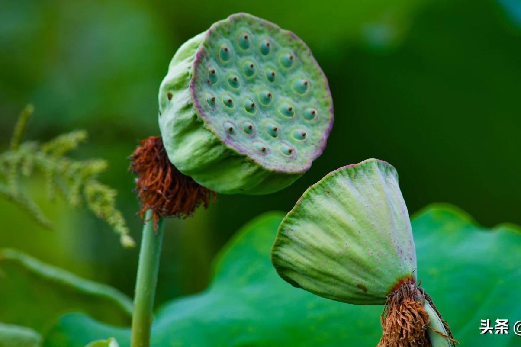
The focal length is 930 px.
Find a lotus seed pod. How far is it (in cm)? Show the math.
Position in the image: (244, 107)
Edges: (242, 191), (247, 14)
Apparent size = √((247 − 242)² + (191 − 14)²) = 177 px
Physical size ≈ 8.7 cm
Distance from the camera = focal length × physical size ÷ apparent size = 930 × 8.7 ÷ 177 = 45.7 cm
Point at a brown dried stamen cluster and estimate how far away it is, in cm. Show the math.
Position in the image: (164, 183)
Edges: (134, 151), (192, 213)
Apparent size = √((192 − 134)² + (213 − 151)²) = 85 px
Physical size ≈ 4.4 cm
Distance from the camera = focal length × physical size ÷ apparent size = 930 × 4.4 ÷ 85 = 48.1 cm
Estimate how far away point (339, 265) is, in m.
0.424
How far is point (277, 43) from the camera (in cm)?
47.3
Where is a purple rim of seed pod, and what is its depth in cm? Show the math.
Position in the image: (232, 143)
Edges: (207, 29), (315, 159)
Apparent size = √((315 − 207)² + (159 − 29)²) = 169 px
Physical size ≈ 8.1 cm
Distance from the camera = focal length × physical size ÷ apparent size = 930 × 8.1 ÷ 169 = 44.6 cm
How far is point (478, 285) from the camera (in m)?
0.634
